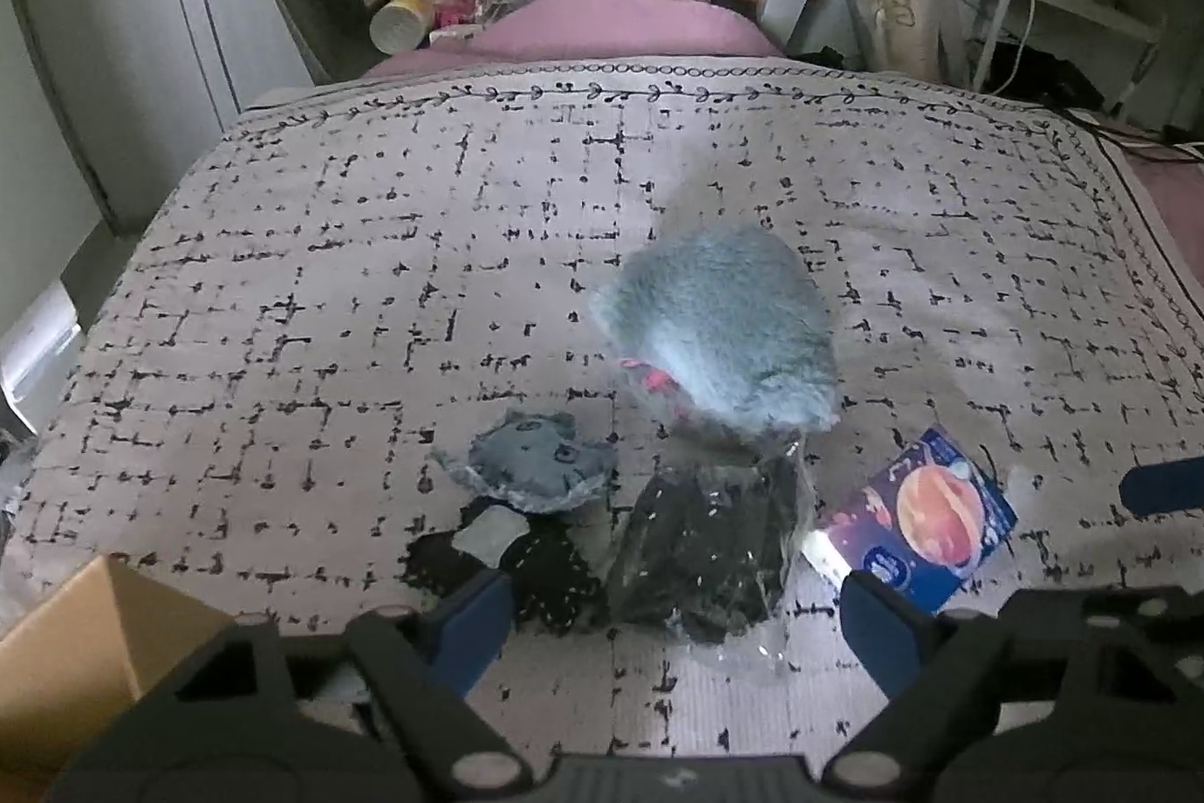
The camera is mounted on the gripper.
Operator: For a person facing the camera, which one is on their right, the grey plush toy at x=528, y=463 or the fluffy blue plush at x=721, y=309?
Robot: The grey plush toy
Operator: Which horizontal direction in the image must a gripper holding the fluffy blue plush go to deliver it to the grey plush toy, right or left?
Robot: Left
Operator: If the photo were rotated 90 degrees clockwise, which would be further left: the grey plush toy or the fluffy blue plush?
Robot: The grey plush toy
